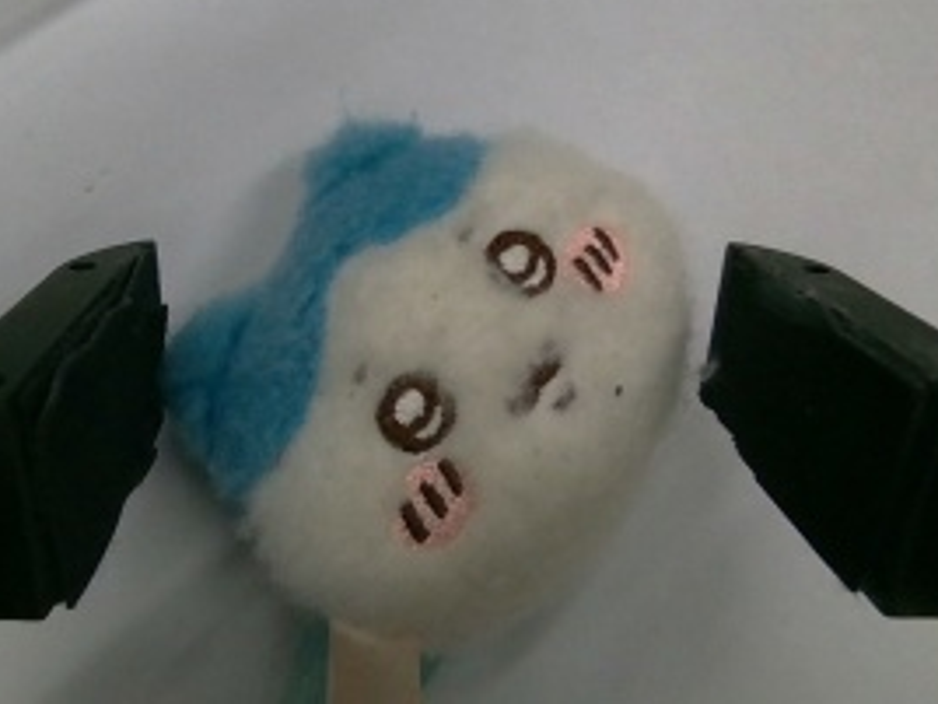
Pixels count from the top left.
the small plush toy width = 4.8 centimetres
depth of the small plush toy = 8.3 centimetres
